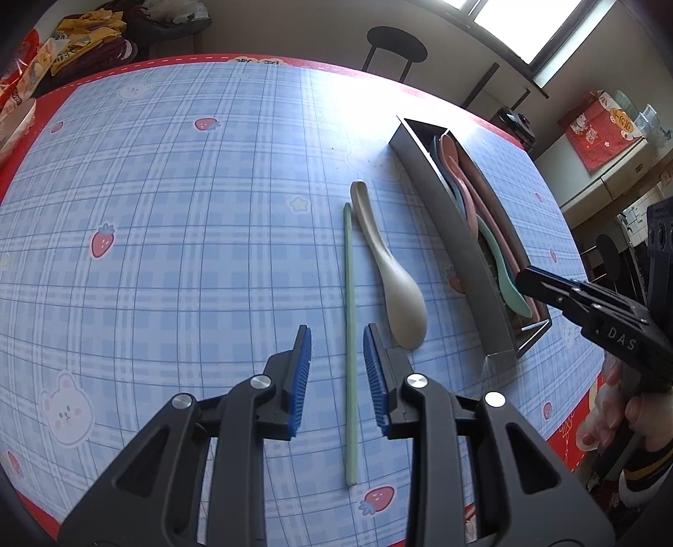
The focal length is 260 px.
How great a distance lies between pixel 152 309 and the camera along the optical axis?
0.471 feet

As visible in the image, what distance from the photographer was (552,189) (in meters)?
1.294

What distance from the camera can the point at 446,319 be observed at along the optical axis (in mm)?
216

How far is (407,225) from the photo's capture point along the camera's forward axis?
0.244 meters

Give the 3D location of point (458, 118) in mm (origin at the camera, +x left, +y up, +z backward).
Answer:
(-251, 314, -426)

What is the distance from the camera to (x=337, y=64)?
34.94 inches

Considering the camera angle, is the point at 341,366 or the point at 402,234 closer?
the point at 341,366

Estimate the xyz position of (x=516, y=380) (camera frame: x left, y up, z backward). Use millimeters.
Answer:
(-198, -121, -217)

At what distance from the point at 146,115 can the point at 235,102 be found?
11.3cm

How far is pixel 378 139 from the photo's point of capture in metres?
0.291

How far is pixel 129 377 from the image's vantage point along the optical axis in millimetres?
120

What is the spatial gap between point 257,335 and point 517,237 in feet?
0.924

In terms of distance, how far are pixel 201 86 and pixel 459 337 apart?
419mm

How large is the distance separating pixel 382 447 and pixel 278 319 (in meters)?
0.121

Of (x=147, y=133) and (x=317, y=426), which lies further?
(x=147, y=133)

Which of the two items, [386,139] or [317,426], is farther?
[386,139]

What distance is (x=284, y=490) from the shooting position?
12.4 cm

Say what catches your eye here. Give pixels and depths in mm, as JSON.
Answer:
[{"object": "cream spoon", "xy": [396, 278], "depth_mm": 198}, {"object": "pale green chopstick", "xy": [349, 337], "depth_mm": 181}]
